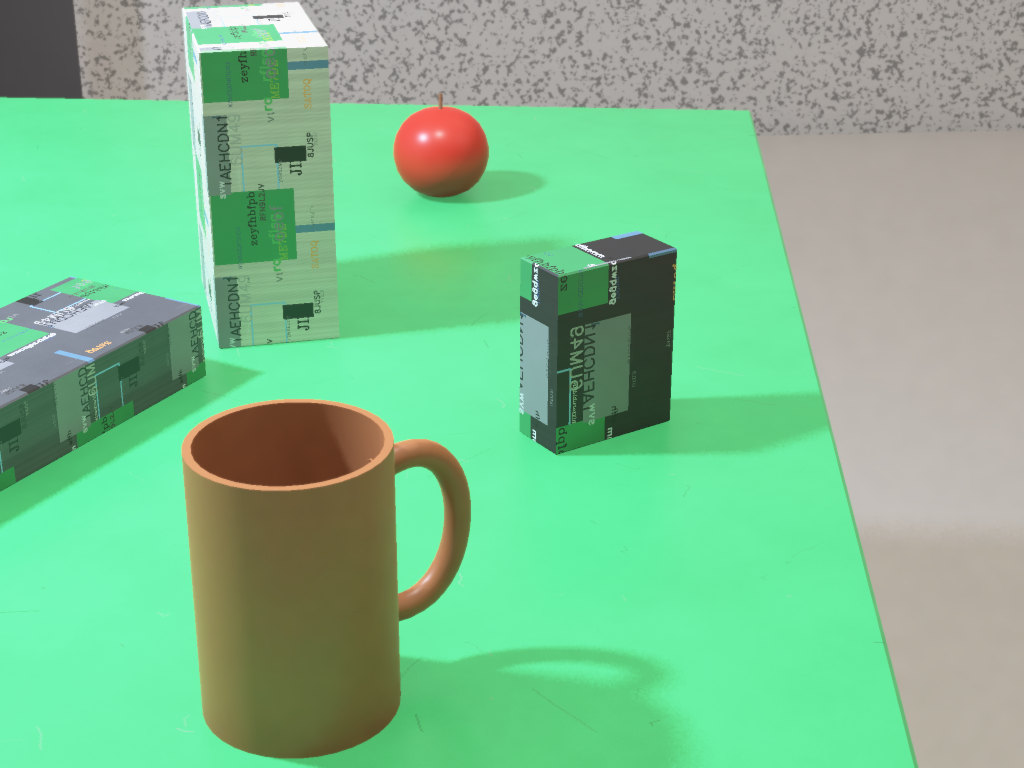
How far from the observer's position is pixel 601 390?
805 mm

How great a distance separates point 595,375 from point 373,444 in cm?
21.5

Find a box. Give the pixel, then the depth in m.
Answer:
[263, 172], 0.884 m

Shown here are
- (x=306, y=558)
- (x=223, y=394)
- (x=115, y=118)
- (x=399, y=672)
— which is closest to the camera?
(x=306, y=558)

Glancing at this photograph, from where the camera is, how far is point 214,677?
59.3cm

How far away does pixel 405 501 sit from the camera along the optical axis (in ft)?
2.500

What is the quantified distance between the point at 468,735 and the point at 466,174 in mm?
578

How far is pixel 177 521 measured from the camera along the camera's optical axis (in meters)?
0.745

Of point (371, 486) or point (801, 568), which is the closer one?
point (371, 486)

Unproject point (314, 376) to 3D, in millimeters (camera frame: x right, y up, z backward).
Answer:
(-99, 4, -884)

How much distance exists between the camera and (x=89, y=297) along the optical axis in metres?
0.876

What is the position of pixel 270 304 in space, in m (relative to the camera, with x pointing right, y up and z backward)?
(-0.124, 0.041, -0.912)

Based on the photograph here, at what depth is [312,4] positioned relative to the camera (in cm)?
348.5

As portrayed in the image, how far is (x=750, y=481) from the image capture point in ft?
2.560

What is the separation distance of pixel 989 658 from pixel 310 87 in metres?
1.233

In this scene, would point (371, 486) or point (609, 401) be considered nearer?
point (371, 486)

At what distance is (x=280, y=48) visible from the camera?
861mm

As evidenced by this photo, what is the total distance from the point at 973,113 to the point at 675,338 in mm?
2941
